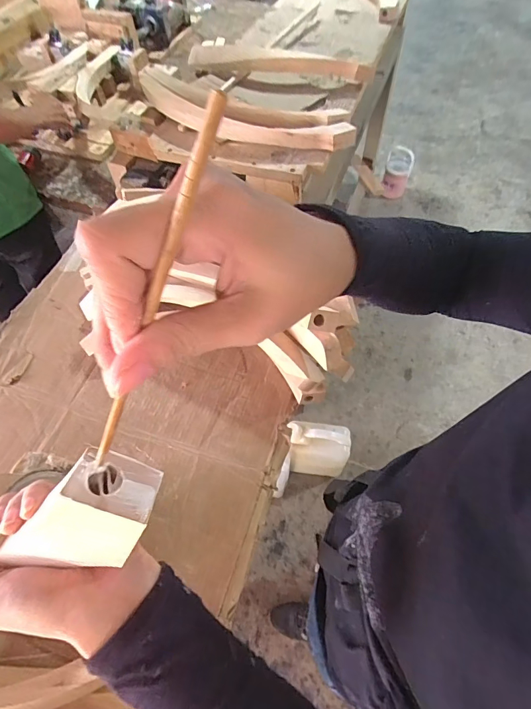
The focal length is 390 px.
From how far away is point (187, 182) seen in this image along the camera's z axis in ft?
0.387

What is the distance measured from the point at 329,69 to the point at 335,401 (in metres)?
1.032

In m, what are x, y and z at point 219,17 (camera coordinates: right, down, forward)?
(-0.182, -1.332, 1.535)

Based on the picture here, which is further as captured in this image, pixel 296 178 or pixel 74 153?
pixel 74 153

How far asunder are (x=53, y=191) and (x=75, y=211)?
7.7 cm

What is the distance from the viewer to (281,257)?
160 mm

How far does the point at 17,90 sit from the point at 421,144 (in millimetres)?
2006

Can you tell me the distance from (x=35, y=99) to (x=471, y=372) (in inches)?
65.92

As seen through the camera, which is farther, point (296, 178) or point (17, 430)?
point (296, 178)

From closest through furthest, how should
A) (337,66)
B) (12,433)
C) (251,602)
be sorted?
1. (12,433)
2. (337,66)
3. (251,602)

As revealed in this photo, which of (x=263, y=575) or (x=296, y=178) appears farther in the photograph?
(x=263, y=575)

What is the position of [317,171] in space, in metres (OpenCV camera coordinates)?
(0.105, -0.367, 0.781)

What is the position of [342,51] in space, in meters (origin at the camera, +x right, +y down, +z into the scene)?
(0.212, -0.833, 1.067)

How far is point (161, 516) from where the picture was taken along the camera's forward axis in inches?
24.02

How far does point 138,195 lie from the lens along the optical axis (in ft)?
2.492

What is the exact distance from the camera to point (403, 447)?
140.1cm

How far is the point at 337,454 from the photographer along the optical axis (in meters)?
1.193

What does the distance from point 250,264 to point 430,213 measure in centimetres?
254.8

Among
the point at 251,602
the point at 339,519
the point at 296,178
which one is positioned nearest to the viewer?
the point at 339,519

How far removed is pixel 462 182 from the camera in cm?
201.3

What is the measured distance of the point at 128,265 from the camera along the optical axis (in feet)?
0.416

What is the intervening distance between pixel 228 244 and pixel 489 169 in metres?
2.379

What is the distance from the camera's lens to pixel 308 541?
4.197 ft
